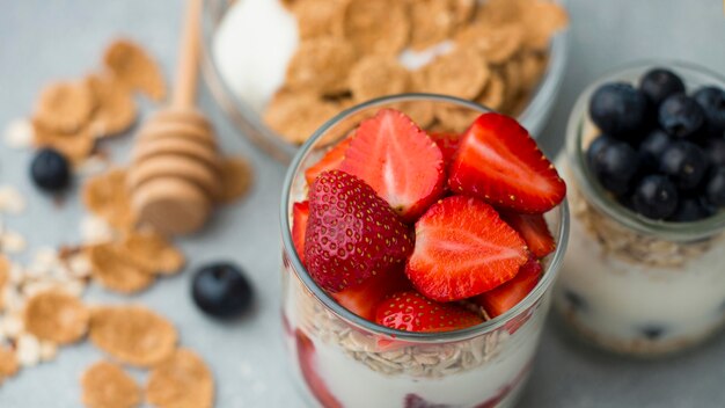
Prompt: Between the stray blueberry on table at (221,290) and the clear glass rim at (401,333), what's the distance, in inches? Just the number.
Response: 4.6

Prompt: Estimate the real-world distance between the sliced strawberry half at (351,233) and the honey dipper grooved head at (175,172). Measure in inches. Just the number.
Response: 4.9

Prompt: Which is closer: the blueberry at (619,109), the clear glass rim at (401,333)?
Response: clear glass rim

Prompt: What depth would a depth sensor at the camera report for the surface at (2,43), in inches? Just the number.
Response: 19.4

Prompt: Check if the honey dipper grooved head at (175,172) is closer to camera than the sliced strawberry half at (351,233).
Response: no

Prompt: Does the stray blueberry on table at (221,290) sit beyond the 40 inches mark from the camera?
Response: no

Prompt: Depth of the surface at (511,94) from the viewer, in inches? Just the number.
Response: 17.5

